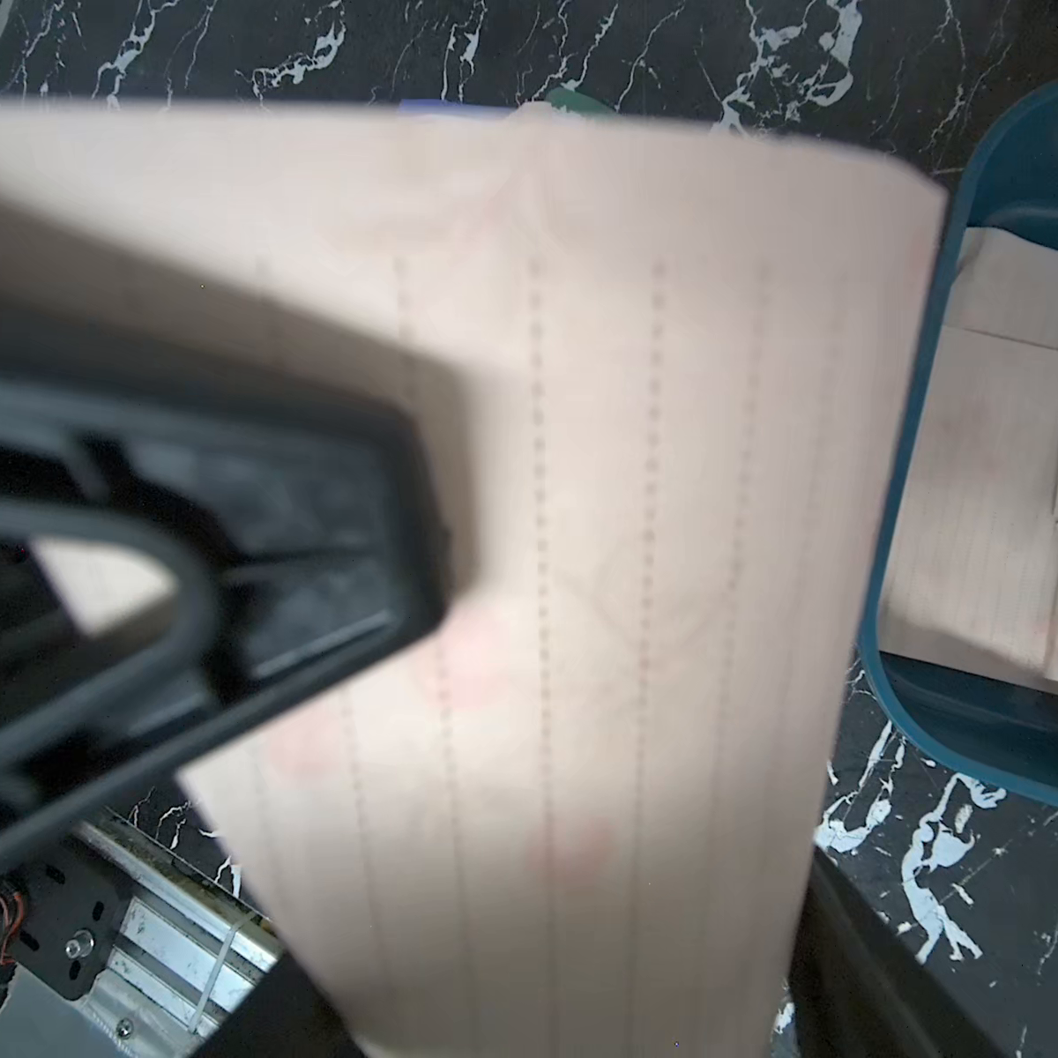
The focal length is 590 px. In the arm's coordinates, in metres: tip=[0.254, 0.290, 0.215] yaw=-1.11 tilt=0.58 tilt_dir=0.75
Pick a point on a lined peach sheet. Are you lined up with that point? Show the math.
Lined peach sheet: at (266, 229)
Spot straight below the gripper: (675, 686)
Error right in the image ≈ -0.011 m
Error up in the image ≈ 0.065 m
Image right, in the arm's axes = (cos(yaw), sin(yaw)) = (cos(-1.11), sin(-1.11)) = (0.445, -0.896)
Image up, in the arm's axes = (-sin(yaw), cos(yaw)) = (0.896, 0.445)
Move = error right * image right + error up * image up = -0.011 * (0.445, -0.896) + 0.065 * (0.896, 0.445) = (0.053, 0.039) m
Target = tip + move = (0.254, 0.290) + (0.053, 0.039) = (0.307, 0.329) m
Length of the move = sqrt(0.053^2 + 0.039^2) = 0.066 m
Lined up (within 0.02 m)? 0.066 >= 0.02, so no
